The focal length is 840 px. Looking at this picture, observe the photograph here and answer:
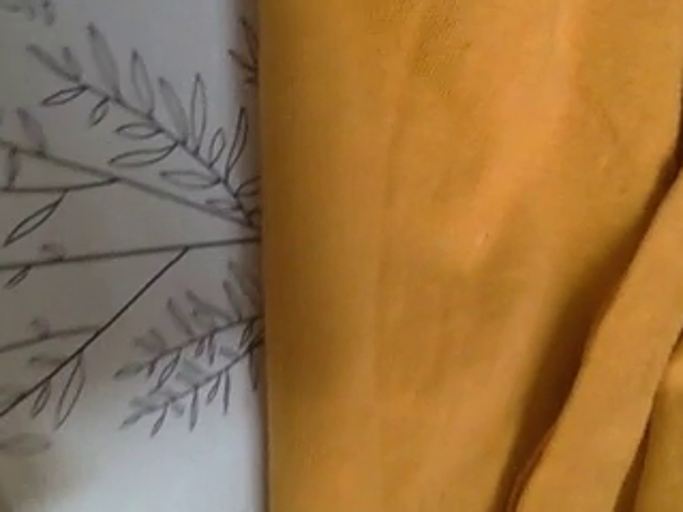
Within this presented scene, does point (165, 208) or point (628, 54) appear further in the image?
point (628, 54)

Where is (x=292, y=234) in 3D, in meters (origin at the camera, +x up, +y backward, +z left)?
(0.003, -0.118, 0.007)

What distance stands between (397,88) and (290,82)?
17 mm

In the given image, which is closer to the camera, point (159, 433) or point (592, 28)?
point (159, 433)

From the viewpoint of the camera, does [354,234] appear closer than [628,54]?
Yes

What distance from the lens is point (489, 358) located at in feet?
0.47

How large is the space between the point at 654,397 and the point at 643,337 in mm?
17

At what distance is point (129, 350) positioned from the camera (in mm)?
109

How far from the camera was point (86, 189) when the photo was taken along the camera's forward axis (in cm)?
10.3

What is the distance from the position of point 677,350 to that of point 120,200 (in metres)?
0.12

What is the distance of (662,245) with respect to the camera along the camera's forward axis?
16.3 cm

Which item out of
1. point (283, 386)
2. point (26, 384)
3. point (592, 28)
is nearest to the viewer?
point (26, 384)

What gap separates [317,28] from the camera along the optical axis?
116 millimetres

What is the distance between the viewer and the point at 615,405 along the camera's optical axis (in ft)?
0.52

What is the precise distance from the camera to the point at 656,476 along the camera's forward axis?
169 mm

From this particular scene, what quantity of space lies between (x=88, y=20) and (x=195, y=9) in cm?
1.6

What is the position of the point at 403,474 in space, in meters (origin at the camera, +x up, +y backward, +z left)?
(-0.035, -0.133, -0.010)

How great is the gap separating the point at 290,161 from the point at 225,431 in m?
0.04

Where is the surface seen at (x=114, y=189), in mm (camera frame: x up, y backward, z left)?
(8, -106, 29)

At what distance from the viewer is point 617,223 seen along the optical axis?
0.16 m

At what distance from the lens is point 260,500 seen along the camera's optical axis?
12.5 centimetres

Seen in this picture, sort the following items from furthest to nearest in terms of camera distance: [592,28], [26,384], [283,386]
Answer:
[592,28]
[283,386]
[26,384]

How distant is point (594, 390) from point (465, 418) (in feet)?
0.10
